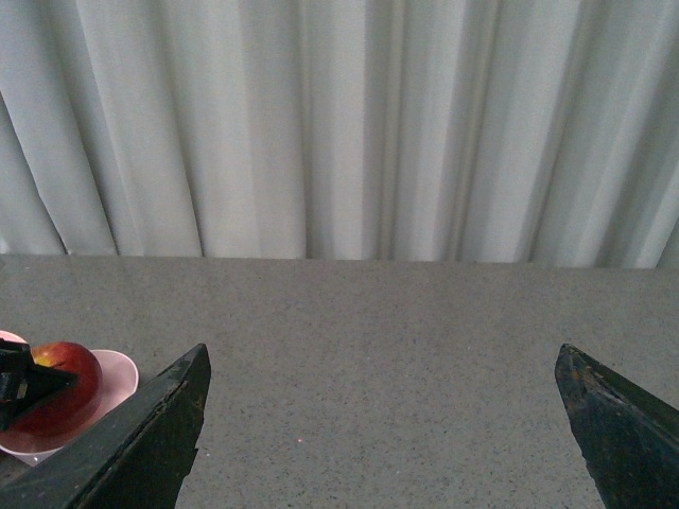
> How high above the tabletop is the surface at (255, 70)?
~290 millimeters
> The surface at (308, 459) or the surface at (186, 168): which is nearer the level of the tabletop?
the surface at (308, 459)
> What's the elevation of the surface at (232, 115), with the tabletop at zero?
~231 millimeters
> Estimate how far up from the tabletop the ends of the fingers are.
~290 millimeters
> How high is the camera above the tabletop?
~360 millimeters
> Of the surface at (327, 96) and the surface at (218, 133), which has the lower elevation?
the surface at (218, 133)
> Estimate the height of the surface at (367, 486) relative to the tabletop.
~0 millimeters
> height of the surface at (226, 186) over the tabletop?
~124 millimeters
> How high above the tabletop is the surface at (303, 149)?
~176 millimeters
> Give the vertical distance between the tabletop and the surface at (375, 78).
~279 millimeters
